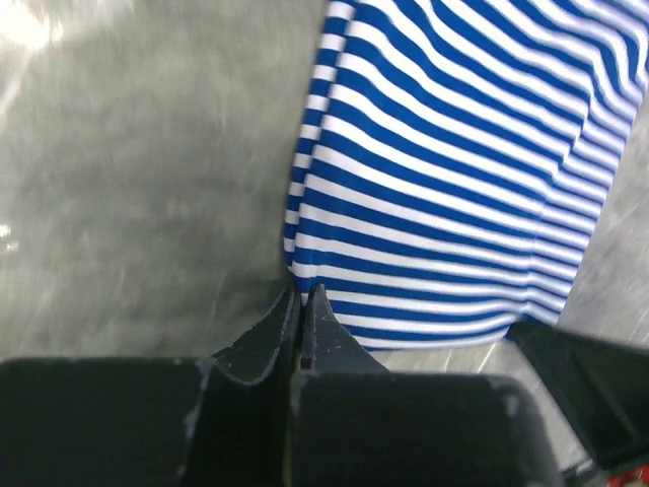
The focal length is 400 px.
What's the camera depth reading for the spot at <565, 136>?
0.202 m
What's the camera depth reading for the spot at <124, 76>?
0.106 m
What's the camera depth reading for the spot at <416, 321>?
0.192 m
What's the camera depth reading for the spot at <206, 135>?
0.122 m
